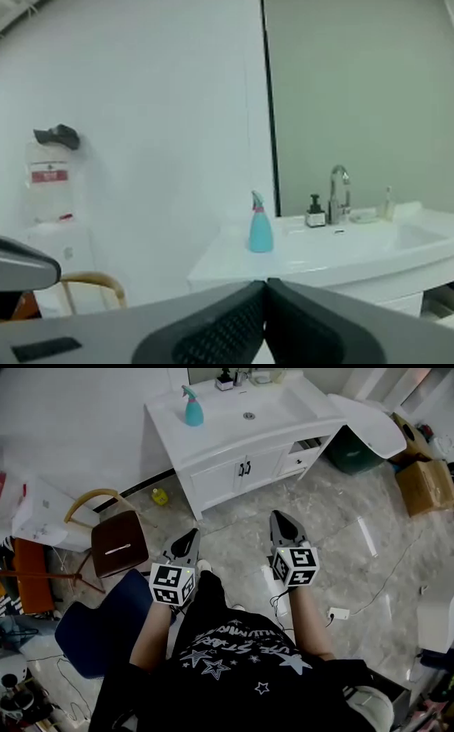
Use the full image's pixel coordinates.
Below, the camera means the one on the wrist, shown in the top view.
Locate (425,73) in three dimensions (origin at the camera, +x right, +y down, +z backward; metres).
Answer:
(1.294, -0.753, -0.913)

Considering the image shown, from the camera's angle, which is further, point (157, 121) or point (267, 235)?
point (157, 121)

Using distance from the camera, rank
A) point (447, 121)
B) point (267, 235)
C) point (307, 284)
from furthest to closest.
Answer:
point (447, 121), point (267, 235), point (307, 284)

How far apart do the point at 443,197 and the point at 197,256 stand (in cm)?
152.6

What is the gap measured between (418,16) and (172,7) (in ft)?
5.848

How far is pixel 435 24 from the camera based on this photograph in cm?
87.9

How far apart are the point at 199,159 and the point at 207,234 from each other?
36.2 cm

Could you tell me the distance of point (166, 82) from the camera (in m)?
1.063

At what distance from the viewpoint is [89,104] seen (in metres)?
1.163

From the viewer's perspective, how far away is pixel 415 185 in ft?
3.057

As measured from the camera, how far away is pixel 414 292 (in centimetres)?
40.5

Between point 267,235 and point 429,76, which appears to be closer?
point 267,235

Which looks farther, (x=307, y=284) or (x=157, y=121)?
(x=157, y=121)

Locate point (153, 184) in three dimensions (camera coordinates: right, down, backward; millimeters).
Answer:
(-374, 11, -1069)

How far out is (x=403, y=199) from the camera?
0.946 metres

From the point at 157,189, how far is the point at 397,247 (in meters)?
1.166

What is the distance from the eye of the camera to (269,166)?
954 mm

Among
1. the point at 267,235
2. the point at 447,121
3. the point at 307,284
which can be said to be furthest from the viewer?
the point at 447,121

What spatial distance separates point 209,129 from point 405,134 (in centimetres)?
114.6

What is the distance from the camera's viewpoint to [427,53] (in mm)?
906

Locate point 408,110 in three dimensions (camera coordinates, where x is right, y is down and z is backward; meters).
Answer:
(1.093, -0.449, -0.942)

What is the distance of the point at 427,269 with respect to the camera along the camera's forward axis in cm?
39.6

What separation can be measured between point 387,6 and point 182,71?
5.002ft
